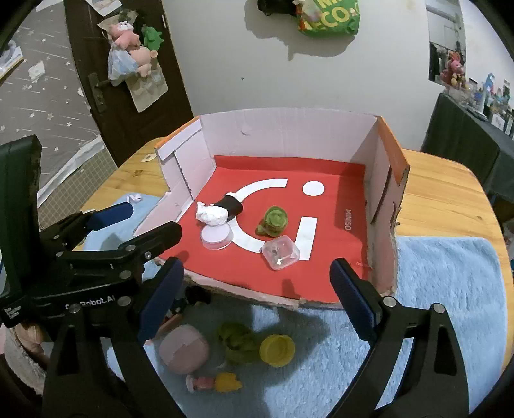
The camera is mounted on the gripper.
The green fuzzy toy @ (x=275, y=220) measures 3 centimetres across.
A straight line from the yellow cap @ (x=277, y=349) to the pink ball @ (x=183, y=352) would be 8 centimetres long.
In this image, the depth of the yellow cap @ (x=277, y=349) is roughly 13 centimetres.
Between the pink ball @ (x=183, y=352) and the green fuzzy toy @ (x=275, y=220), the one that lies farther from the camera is the green fuzzy toy.
